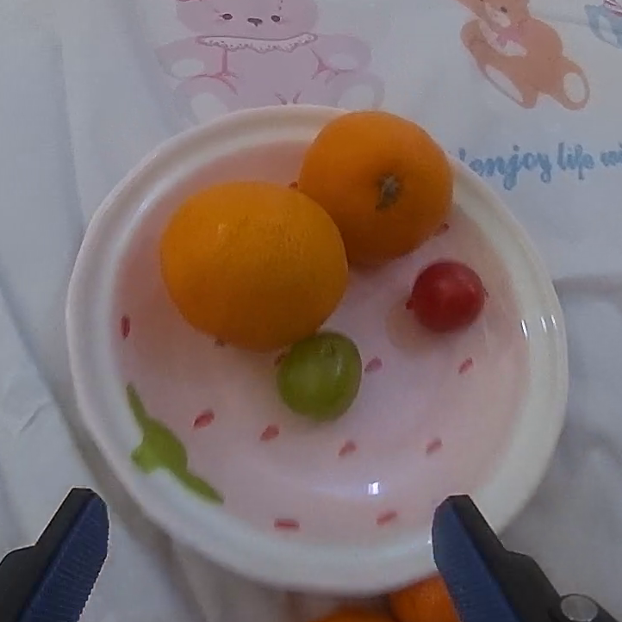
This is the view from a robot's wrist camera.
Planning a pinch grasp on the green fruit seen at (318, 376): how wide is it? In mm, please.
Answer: About 30 millimetres
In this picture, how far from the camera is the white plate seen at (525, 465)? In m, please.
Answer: About 0.186 metres
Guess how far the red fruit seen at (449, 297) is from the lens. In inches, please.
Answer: About 7.9 inches
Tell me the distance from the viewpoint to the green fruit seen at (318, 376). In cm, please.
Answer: About 18.4 centimetres
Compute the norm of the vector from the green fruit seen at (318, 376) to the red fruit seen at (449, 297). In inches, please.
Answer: About 2.5 inches
